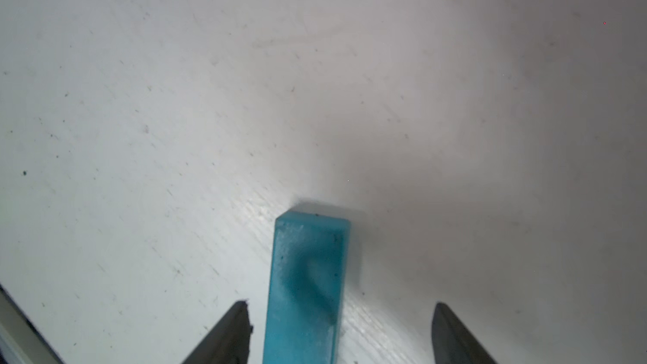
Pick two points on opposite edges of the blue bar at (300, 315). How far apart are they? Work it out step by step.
Real span ≈ 2.9 cm
Opposite edges: (267, 312), (338, 320)
Span in the image = √((338 − 267)² + (320 − 312)²) = 71 px
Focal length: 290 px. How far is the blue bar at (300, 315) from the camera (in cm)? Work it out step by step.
Depth = focal length × real span / span in the image = 290 × 2.9 / 71 = 11.8 cm
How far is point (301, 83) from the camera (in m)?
0.124
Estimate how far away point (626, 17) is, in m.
0.107
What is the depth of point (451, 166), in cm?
11.7
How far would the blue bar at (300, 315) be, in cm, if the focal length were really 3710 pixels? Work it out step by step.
Depth = focal length × real span / span in the image = 3710 × 2.9 / 71 = 151.5 cm
